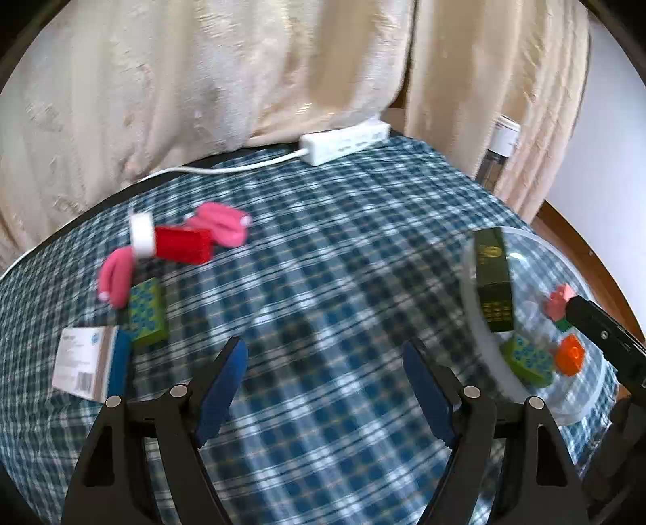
**Question:** how far between the spot at pixel x=406, y=156 and the spot at pixel x=313, y=131
In millimetres, please. Return JSON.
**Answer:** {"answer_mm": 175}

**Question:** In this picture, how far from the camera is the spot at pixel x=271, y=238 (millimetres)? Return JSON.
**Answer:** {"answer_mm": 248}

**Question:** From this vantage point, how far off is the spot at pixel x=411, y=275 (millimetres)? Return JSON.
**Answer:** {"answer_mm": 223}

**Question:** What's the camera's distance to the spot at pixel x=447, y=336 (millimetres)? Return JSON.
**Answer:** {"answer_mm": 185}

**Question:** What's the camera's distance to the spot at pixel x=467, y=127 (millimetres)? Return JSON.
**Answer:** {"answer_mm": 407}

